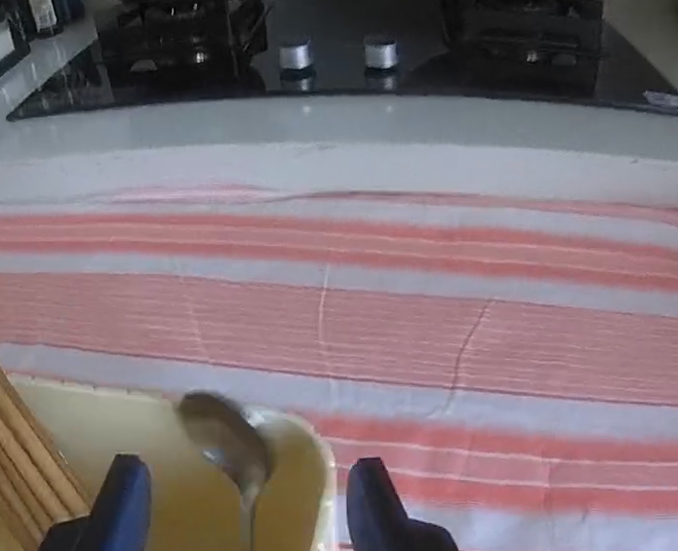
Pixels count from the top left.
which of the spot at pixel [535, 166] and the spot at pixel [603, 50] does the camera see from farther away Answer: The spot at pixel [603, 50].
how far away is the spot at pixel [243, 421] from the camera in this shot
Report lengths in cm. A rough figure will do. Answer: 20 cm.
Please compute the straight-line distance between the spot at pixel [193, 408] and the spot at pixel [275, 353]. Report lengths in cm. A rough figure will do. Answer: 18 cm.
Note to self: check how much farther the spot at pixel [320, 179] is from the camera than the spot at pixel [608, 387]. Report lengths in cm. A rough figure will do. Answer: 16 cm.
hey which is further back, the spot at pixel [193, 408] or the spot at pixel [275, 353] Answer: The spot at pixel [275, 353].
